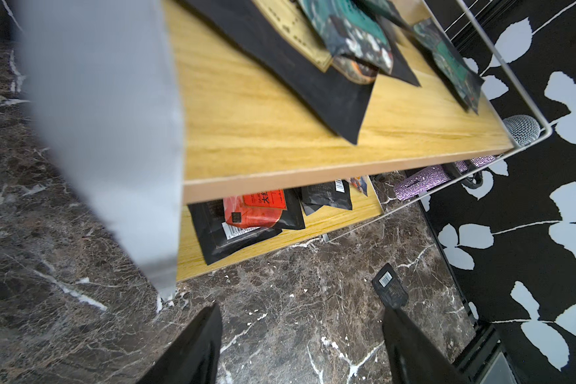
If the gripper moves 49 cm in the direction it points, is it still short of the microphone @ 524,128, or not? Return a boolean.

false

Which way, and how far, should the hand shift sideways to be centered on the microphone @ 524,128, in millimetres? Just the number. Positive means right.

304

